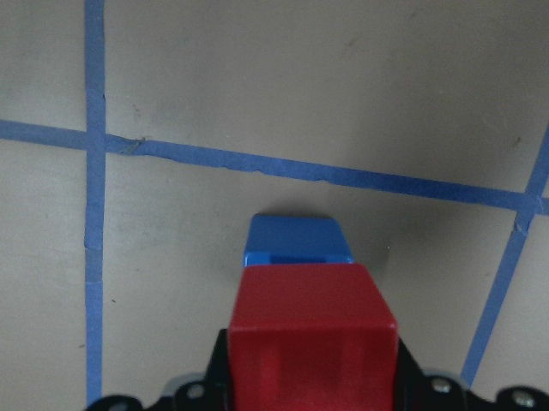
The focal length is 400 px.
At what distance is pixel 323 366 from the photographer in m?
0.12

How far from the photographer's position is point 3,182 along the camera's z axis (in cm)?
21.7

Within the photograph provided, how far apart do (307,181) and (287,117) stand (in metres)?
0.04

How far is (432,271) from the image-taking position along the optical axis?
232mm

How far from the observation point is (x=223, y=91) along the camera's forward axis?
0.20 meters

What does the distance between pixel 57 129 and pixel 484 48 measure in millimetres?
220

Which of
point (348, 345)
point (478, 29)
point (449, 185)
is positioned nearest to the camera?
point (348, 345)

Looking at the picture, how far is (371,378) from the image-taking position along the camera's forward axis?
125 millimetres

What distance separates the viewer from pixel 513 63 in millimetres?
196

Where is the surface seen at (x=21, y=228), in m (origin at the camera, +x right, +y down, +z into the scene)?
(-0.144, 0.013, 0.225)

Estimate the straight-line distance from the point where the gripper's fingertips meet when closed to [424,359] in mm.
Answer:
128

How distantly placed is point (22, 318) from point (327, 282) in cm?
20.4

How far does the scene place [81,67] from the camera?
0.20m

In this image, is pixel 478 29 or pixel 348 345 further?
pixel 478 29

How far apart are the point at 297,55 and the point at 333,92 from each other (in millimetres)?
25

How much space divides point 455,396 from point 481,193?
0.14 meters

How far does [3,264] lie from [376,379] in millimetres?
220

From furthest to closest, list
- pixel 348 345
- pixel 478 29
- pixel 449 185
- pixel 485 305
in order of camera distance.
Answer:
pixel 485 305 → pixel 449 185 → pixel 478 29 → pixel 348 345

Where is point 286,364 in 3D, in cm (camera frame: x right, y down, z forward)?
(0.3, 4.9, 12.3)

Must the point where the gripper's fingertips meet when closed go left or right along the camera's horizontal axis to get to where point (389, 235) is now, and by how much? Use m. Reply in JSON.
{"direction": "right", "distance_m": 0.052}

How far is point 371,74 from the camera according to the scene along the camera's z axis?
198 mm

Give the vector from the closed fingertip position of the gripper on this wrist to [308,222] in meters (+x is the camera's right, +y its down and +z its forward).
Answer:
(0.005, -0.049, 0.054)

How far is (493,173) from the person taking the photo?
0.700 ft

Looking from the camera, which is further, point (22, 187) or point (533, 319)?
point (533, 319)

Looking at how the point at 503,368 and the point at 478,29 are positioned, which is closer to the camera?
the point at 478,29

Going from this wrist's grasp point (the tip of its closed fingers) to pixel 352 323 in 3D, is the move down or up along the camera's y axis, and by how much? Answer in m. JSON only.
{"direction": "up", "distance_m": 0.022}

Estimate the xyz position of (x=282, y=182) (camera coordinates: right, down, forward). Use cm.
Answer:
(0.3, -1.2, 21.6)
